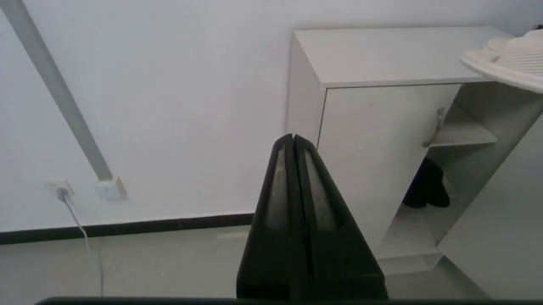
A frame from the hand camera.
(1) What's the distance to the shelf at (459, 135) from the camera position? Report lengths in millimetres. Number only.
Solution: 610
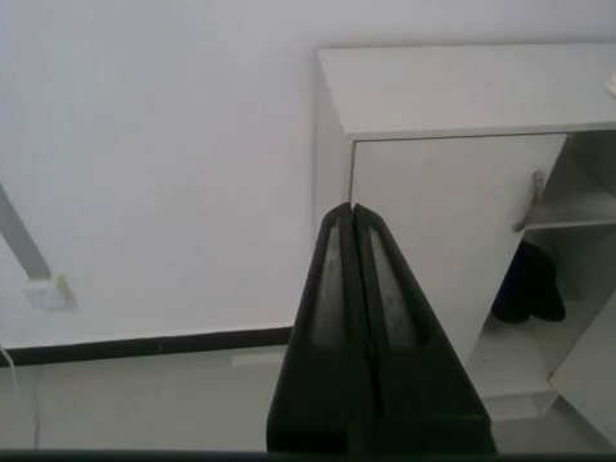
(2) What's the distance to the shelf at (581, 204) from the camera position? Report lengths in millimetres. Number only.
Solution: 603
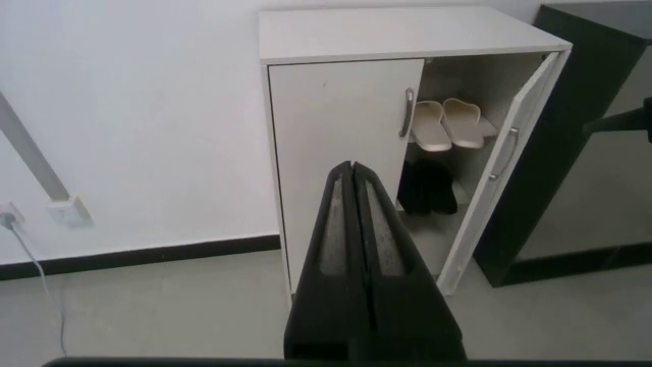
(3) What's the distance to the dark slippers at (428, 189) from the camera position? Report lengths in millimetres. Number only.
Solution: 772
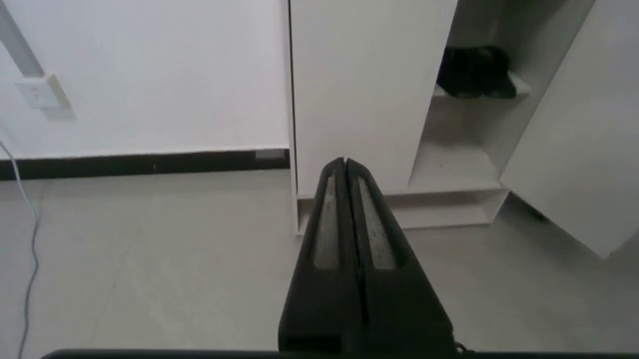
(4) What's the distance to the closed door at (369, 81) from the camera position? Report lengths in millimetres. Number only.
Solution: 474
